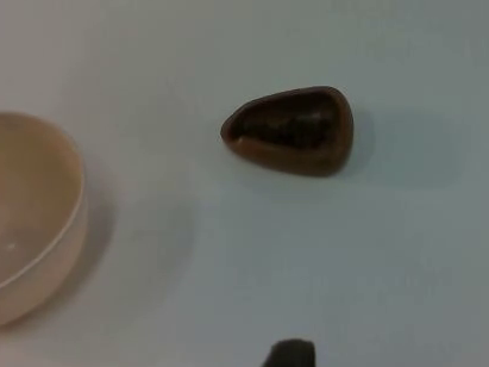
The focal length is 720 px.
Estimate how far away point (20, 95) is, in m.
0.570
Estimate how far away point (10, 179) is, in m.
0.488
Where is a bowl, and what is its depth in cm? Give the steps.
Pixel: (26, 178)
Opposite edges: (26, 116), (26, 312)
Apparent size = 312 - 116 = 196 px
Real size: about 12.2 cm
Distance from the camera = focal length * real size / apparent size = 720 * 12.2 / 196 = 44.8 cm
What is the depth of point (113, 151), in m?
0.529
